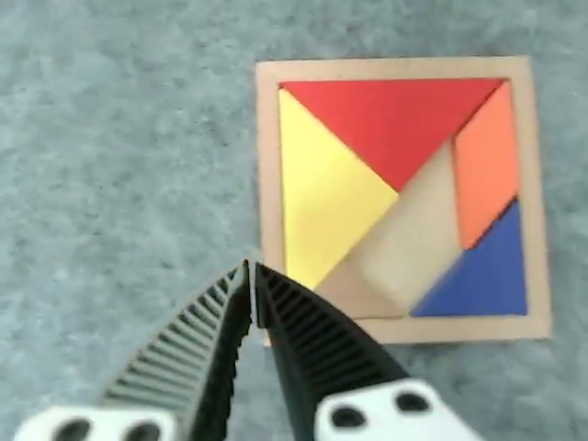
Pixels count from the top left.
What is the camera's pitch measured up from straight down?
4 degrees
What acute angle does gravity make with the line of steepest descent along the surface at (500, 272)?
90 degrees
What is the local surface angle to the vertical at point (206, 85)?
90 degrees
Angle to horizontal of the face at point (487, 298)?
1 degree
